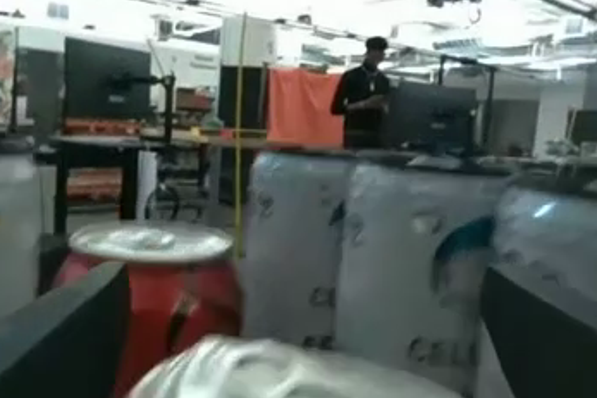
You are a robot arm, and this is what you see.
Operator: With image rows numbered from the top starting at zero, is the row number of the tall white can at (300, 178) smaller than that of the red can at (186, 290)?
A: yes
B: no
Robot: A
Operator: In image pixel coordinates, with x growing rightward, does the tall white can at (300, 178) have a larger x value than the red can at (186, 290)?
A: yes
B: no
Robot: A
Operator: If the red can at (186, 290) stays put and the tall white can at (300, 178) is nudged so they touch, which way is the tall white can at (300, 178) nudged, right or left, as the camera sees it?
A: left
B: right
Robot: A
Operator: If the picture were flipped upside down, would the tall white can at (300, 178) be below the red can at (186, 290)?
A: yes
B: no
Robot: A
